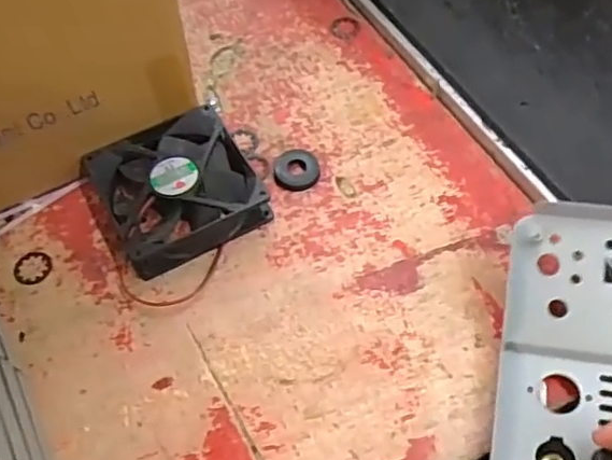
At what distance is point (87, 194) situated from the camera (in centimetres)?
42.4

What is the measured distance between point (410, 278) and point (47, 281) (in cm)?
22.1

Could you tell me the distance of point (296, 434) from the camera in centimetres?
33.5

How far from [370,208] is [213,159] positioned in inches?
4.31

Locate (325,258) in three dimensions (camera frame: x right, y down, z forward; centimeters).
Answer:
(1.2, 1.8, 39.6)

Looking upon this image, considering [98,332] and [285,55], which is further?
[285,55]

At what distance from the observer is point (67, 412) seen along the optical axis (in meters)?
0.342

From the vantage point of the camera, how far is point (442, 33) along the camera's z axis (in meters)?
0.482

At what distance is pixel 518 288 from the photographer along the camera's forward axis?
1.157 ft

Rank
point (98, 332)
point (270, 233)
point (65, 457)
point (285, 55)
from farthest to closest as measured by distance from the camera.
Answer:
point (285, 55)
point (270, 233)
point (98, 332)
point (65, 457)

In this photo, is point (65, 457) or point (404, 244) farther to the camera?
point (404, 244)

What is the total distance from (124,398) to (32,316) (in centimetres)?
7.9

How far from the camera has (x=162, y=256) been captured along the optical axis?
0.387 metres

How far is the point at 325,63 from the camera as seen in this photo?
49.3 centimetres

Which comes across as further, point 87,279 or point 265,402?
point 87,279

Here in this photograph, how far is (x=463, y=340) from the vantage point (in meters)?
0.362

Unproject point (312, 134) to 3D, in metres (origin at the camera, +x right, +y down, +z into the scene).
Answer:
(0.005, -0.067, 0.452)

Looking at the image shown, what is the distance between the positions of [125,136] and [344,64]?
0.579 ft

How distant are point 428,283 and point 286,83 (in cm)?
19.3

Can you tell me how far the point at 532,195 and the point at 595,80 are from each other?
0.359 feet

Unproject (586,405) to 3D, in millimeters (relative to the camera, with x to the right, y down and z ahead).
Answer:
(148, 93, 329)

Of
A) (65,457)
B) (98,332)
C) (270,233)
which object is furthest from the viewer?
(270,233)

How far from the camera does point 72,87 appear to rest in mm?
380
